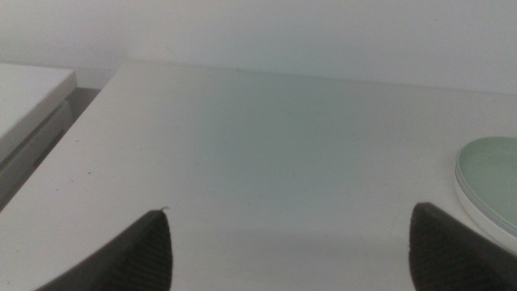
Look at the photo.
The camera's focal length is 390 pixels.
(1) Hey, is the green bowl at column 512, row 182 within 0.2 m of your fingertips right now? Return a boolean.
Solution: false
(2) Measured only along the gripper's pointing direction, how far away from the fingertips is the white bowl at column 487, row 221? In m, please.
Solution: 0.208 m
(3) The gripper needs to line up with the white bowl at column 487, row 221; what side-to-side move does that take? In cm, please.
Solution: right 18.8 cm
